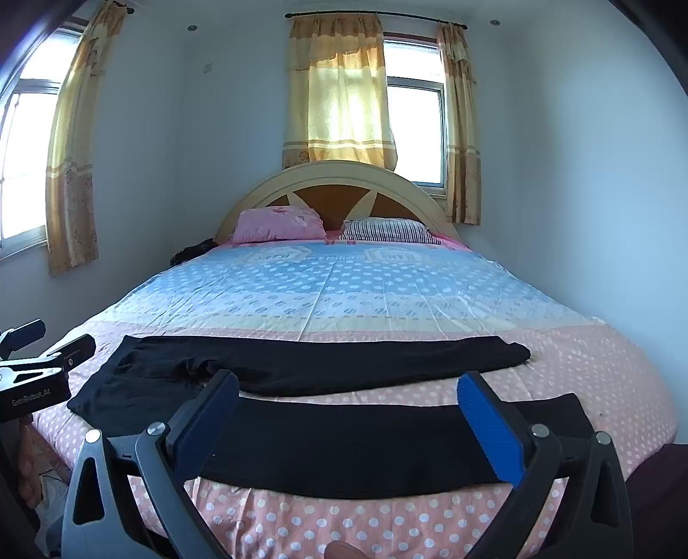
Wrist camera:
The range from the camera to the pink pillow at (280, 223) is 154 cm.
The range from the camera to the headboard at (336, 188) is 185 cm.
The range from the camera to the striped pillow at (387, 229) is 165 cm.
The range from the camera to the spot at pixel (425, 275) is 94 cm.
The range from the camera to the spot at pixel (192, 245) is 203 cm.
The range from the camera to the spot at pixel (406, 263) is 111 cm.
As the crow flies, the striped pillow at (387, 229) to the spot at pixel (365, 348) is 129 cm.
